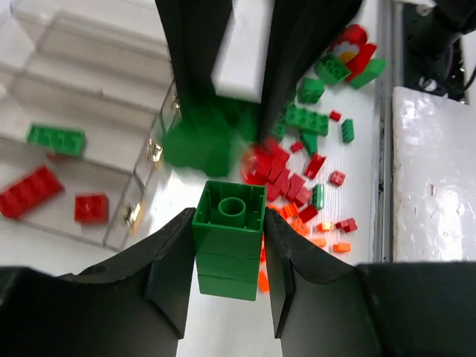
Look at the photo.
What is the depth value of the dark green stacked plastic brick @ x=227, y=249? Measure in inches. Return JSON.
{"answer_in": 5.3}
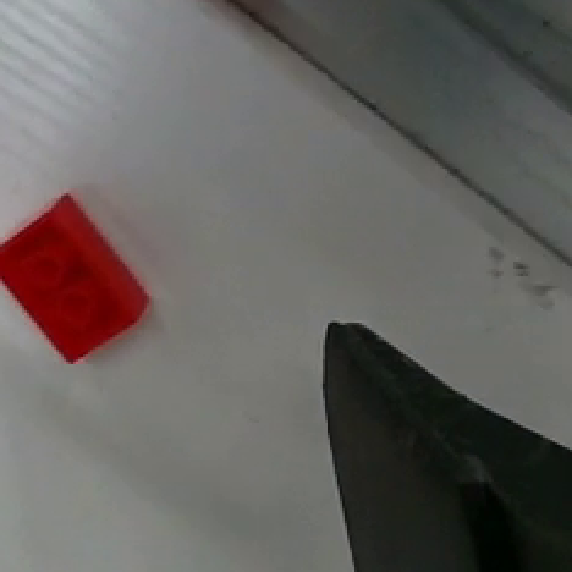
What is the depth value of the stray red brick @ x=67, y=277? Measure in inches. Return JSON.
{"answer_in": 6.3}
